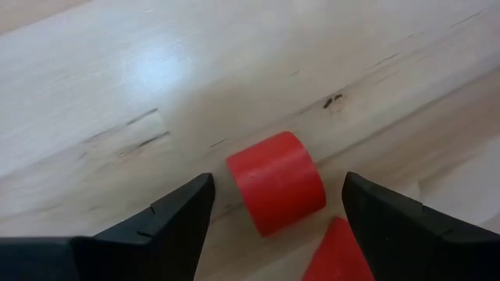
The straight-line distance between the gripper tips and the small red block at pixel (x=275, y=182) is 0.020 meters.
